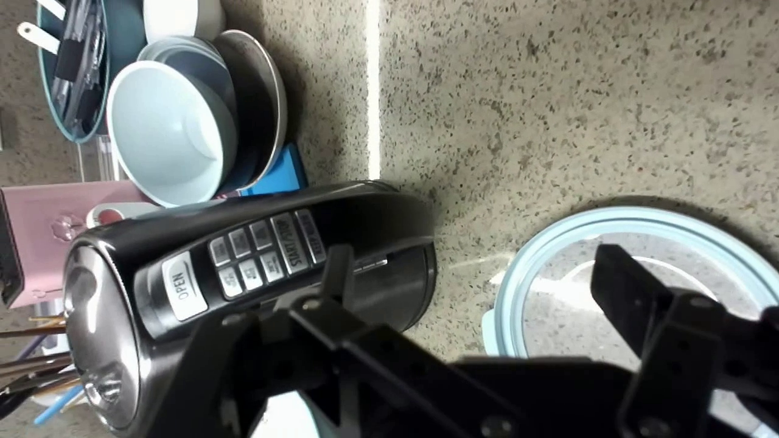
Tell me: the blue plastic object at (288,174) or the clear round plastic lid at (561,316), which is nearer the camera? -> Closer: the clear round plastic lid
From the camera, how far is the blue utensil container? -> About 530 millimeters.
